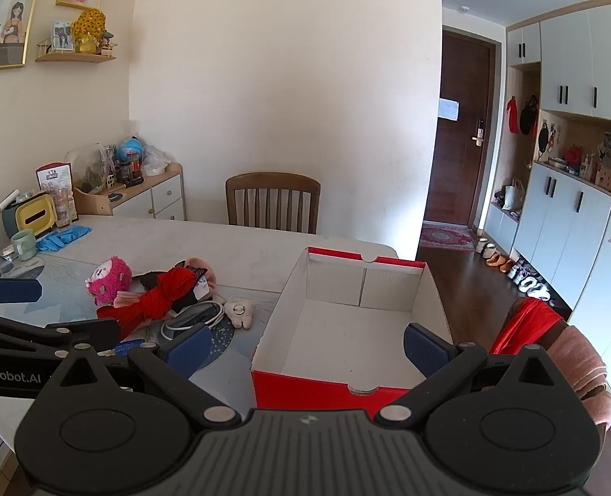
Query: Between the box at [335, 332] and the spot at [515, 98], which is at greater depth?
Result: The spot at [515, 98]
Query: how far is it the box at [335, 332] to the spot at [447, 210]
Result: 2.782 meters
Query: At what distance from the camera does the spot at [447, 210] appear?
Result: 2.764 meters
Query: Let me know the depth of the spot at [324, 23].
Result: 1.003 meters
